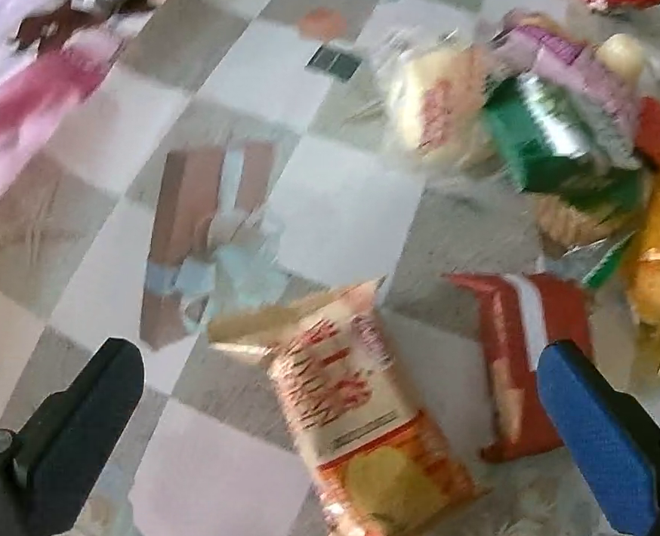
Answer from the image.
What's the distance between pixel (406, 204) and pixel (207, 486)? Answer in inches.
About 5.7in.
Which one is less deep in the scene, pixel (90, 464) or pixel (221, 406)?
Pixel (90, 464) is closer.
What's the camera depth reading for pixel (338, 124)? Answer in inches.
Estimated at 8.5in.
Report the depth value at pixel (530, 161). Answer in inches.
The depth is 5.9in.
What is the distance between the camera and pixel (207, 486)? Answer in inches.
6.1in or so.
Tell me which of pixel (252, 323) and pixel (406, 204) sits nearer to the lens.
Closer: pixel (252, 323)
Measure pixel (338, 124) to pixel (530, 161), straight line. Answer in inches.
3.9in or so.
